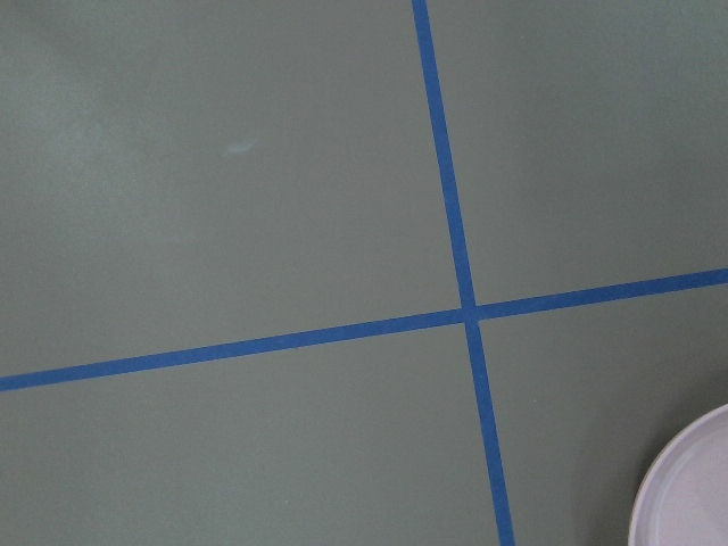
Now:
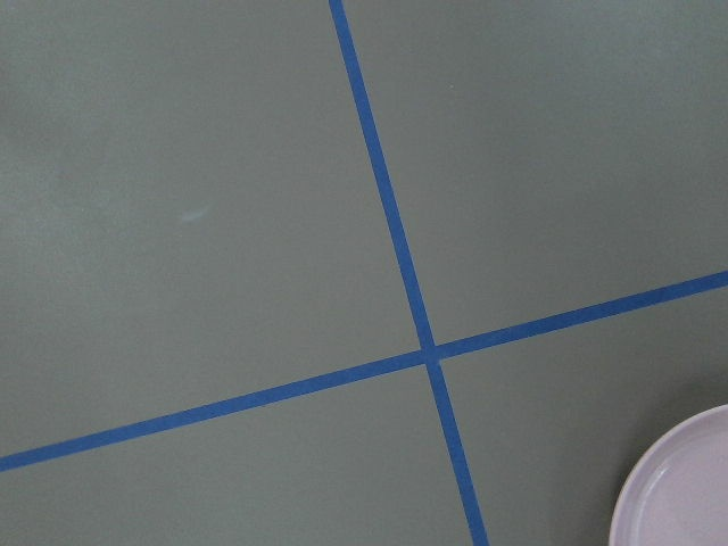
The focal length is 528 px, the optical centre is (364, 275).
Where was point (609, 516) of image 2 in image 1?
[631, 492]
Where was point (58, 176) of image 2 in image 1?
[103, 94]
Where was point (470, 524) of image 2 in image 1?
[491, 486]
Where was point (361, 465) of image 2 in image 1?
[388, 417]
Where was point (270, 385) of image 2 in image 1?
[304, 328]
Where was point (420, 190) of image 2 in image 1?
[477, 145]
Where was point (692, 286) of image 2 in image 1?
out of view
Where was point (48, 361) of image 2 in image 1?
[81, 282]
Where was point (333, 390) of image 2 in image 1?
[368, 340]
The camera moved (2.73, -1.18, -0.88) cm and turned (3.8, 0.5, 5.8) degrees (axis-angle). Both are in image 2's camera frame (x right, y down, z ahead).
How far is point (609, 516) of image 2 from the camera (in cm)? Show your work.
Match in image 1: (631, 492)
Lens distortion: small
Corrected for the turn = (631, 492) rotated by (-3.8, -0.5, -5.8) degrees = (656, 504)
Parallax in x = 656 - 609 = 47 px
Pixels from centre = 656 - 364 = 292 px
Depth = (focal length * move right - pixels from centre * move ahead) / parallax = (528 * 2.73 - 292 * (-0.88)) / 47 = (1441.44 - (-256.96)) / 47 = 1698.4 / 47 = 36.1 cm
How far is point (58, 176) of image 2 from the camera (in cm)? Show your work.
Match in image 1: (103, 94)
Lens distortion: small
Corrected for the turn = (103, 94) rotated by (-3.8, -0.5, -5.8) degrees = (87, 158)
Parallax in x = 87 - 58 = 29 px
Pixels from centre = 87 - 364 = -277 px
Depth = (focal length * move right - pixels from centre * move ahead) / parallax = (528 * 2.73 - (-277) * (-0.88)) / 29 = (1441.44 - 243.76) / 29 = 1197.68 / 29 = 41.3 cm
